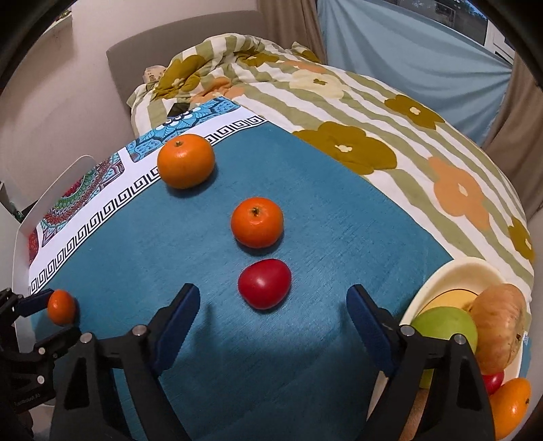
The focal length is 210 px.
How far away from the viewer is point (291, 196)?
186 mm

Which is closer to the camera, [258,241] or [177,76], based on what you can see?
[258,241]

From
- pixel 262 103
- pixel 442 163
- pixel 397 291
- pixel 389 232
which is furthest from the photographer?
pixel 262 103

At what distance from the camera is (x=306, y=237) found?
16.4 cm

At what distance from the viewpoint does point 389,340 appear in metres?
0.060

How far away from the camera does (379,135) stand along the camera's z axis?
53.2cm

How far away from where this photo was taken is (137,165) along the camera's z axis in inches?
8.65

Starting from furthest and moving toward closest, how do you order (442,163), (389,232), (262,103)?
(262,103) > (442,163) > (389,232)

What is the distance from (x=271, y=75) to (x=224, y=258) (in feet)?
3.183

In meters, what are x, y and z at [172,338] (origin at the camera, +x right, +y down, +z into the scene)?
(-0.041, 0.044, 0.071)

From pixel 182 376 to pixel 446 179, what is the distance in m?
0.728

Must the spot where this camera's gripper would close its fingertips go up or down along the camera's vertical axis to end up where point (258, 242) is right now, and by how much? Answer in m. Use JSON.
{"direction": "up", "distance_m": 0.029}

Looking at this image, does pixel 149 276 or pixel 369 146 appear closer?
pixel 149 276

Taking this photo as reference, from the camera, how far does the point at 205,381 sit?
10.9cm

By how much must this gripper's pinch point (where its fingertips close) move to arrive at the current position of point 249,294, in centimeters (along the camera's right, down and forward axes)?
(-1.5, 0.2, -0.7)

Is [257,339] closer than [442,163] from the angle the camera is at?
Yes

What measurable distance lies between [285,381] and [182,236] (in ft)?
0.454

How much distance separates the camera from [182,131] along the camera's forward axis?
0.819 feet

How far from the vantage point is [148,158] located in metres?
0.225

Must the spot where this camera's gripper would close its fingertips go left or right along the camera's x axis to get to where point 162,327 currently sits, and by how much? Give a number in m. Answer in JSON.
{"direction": "left", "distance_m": 0.045}

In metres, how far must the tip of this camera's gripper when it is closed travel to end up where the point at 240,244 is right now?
0.049

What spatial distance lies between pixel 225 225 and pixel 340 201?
10.5 centimetres

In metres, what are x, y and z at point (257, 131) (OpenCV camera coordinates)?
(-0.018, -0.129, 0.243)

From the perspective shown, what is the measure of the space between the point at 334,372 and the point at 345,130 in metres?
0.626

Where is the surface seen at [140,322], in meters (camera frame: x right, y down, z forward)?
(-0.103, 0.070, 0.128)

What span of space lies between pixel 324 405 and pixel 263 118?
324 millimetres

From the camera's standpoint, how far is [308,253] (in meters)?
0.156
